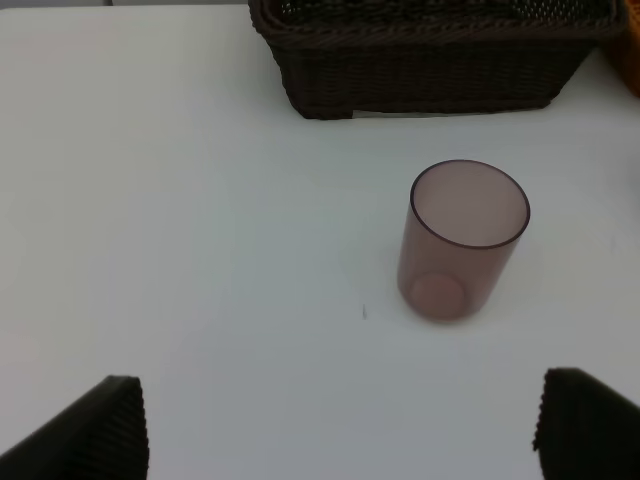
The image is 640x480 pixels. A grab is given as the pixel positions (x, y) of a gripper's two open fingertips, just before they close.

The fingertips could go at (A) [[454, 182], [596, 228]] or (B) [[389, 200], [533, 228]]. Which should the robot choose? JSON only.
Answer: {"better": "B", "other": "slips"}

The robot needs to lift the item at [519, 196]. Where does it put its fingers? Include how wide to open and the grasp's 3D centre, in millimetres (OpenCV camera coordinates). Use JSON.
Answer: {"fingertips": [[388, 209], [532, 256]], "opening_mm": 90, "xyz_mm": [81, -7, 369]}

